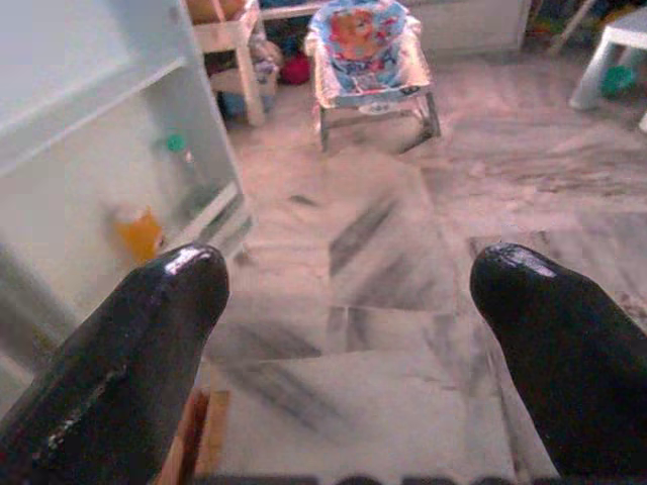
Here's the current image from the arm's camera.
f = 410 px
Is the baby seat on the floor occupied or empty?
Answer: The baby seat is empty.
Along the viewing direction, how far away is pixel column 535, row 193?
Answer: Approximately 122.5 cm.
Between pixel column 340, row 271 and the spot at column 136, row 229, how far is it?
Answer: Approximately 60.7 cm.
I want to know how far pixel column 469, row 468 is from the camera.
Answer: Approximately 73.4 cm.
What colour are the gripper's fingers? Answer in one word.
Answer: Black
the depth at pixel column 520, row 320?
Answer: Approximately 8.4 cm.
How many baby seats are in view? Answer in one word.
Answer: One
